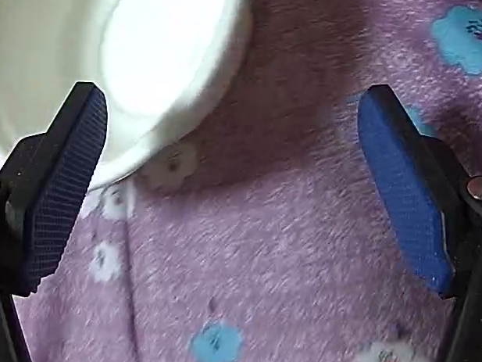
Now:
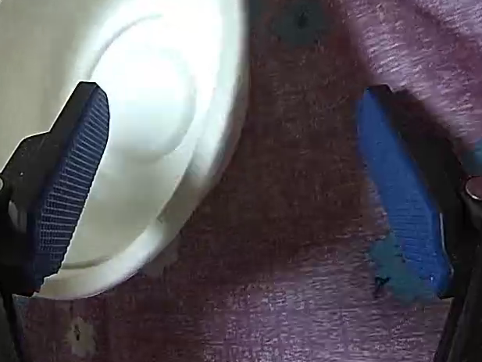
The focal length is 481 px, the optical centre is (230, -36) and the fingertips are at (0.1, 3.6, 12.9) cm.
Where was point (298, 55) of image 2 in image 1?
out of view
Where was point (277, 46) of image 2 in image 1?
out of view
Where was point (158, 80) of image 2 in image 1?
[171, 18]
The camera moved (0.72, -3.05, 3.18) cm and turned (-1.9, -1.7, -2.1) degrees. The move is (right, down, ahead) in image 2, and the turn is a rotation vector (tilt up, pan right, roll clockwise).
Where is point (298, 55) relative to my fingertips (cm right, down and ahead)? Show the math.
In image 1: out of view, so can't triangulate
Depth by eye ~ 16.2 cm
Right of the camera ~ 2.4 cm
Down from the camera ~ 3.2 cm
Offset = (right, down, depth) - fingertips = (2.4, 3.2, 16.2) - (0.1, 3.6, 12.9) = (2.3, -0.4, 3.3) cm
Would closing now pinch that exact spot? no
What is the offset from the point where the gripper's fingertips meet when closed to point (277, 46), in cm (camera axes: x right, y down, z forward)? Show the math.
In image 1: out of view, so can't triangulate
Depth by eye ~ 16.9 cm
Right of the camera = (x - centre x) * depth / focal length = (277 - 230) * 16.9 / 481 = 1.7 cm
Down from the camera = (y - centre y) * depth / focal length = (46 - (-36)) * 16.9 / 481 = 2.9 cm
Offset = (right, down, depth) - fingertips = (1.7, 2.9, 16.9) - (0.1, 3.6, 12.9) = (1.6, -0.7, 4.0) cm
Would closing now pinch that exact spot? no
